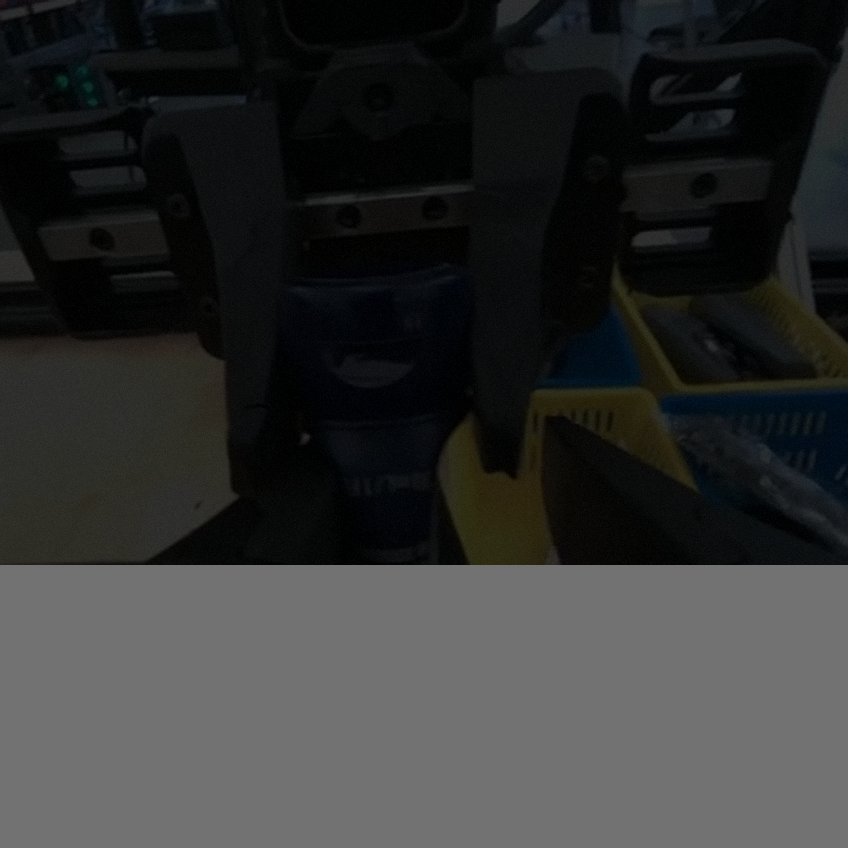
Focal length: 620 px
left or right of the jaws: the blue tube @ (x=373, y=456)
left
